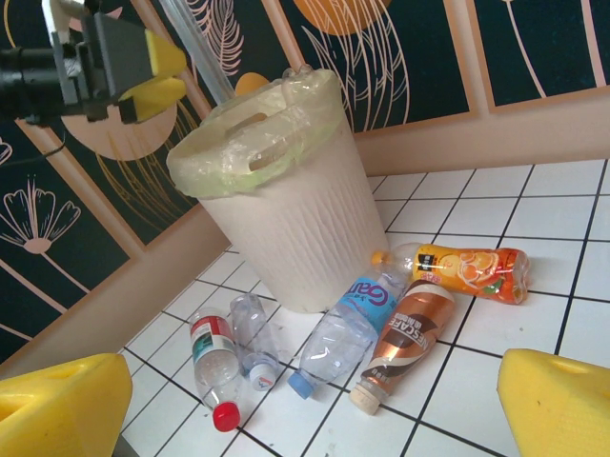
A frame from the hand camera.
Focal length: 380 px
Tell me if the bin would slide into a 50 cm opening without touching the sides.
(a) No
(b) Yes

b

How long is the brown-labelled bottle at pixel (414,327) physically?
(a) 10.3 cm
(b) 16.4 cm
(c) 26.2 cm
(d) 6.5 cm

b

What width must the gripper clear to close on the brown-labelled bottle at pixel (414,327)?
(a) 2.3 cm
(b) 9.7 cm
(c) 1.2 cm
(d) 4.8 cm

d

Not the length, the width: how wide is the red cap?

3.0 cm

